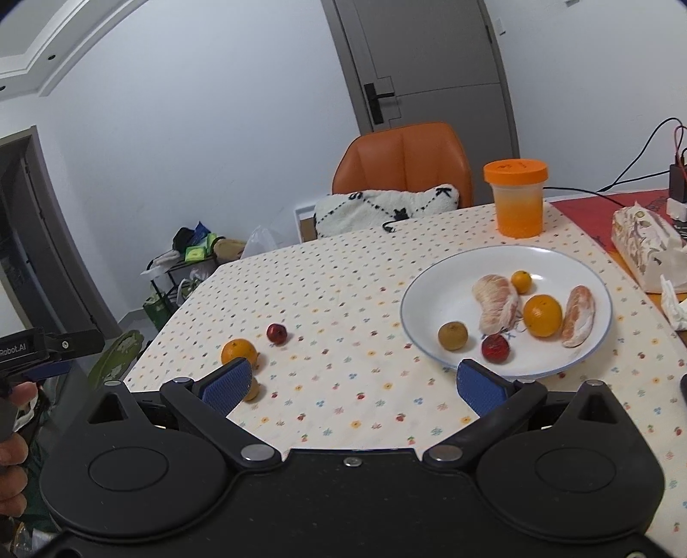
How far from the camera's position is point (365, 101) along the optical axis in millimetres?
1518

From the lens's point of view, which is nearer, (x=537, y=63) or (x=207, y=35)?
(x=537, y=63)

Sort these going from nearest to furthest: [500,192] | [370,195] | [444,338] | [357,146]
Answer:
1. [444,338]
2. [500,192]
3. [370,195]
4. [357,146]

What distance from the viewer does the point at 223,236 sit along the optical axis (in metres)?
1.95

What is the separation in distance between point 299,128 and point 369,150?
31.64 inches

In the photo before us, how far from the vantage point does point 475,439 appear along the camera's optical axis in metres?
0.06

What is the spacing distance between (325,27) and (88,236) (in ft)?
7.83

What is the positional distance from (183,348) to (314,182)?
1.51 meters

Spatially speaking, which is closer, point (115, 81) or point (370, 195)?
point (370, 195)

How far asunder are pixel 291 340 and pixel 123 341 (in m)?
2.56

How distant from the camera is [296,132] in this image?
1.63 meters

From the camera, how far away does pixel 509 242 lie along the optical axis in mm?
434

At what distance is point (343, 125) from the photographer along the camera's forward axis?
62.97 inches

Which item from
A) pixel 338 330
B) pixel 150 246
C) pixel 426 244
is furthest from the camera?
pixel 150 246

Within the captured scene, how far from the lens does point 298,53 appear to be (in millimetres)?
1399

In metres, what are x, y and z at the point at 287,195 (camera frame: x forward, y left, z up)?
(1.810, 0.386, 0.517)

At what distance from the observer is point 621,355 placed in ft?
0.67

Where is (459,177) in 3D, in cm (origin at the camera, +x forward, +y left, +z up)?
(84.8, -30.3, 30.3)

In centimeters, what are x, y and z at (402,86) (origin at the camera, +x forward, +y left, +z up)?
(145.8, -26.0, 105.0)

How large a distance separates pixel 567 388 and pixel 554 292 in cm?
12.0

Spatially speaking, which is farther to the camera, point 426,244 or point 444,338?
point 426,244

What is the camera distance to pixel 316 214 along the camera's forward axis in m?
1.03

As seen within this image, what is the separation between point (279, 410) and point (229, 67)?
6.203ft
